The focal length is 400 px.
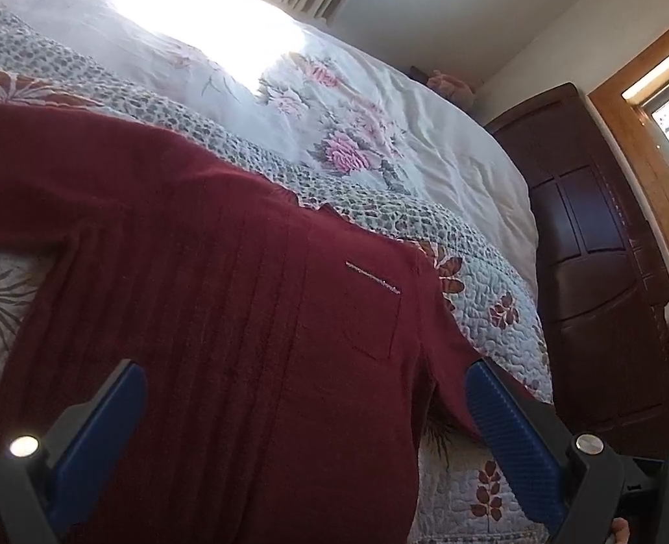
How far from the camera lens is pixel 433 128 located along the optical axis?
1.184 metres

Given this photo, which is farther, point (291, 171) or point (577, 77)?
point (577, 77)

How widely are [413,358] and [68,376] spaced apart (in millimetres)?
387

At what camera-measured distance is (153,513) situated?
0.251 m

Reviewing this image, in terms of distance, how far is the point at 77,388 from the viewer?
9.98 inches

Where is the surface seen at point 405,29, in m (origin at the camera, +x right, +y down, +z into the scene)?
(0.391, -1.238, 1.761)

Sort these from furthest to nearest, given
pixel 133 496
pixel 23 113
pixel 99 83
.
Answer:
pixel 99 83 → pixel 23 113 → pixel 133 496

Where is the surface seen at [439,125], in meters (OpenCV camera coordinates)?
(0.346, -0.466, 1.197)

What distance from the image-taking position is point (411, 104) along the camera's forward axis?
1.205m

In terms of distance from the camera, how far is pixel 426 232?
656 millimetres

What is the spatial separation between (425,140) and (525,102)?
793 millimetres

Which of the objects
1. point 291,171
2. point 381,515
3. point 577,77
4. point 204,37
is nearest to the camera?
point 381,515

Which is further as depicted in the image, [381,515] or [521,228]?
[521,228]

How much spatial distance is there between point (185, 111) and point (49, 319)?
378 millimetres

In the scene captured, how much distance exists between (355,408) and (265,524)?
0.152 m

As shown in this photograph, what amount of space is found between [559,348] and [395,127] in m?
0.838

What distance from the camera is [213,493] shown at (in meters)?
0.279

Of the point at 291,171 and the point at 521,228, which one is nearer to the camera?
the point at 291,171

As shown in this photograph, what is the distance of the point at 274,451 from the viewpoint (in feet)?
1.049

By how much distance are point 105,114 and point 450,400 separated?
57.5cm

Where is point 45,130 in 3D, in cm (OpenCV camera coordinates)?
(-29.2, -14.0, 30.6)

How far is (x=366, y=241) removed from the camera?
0.531 metres

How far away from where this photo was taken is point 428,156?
3.630 feet
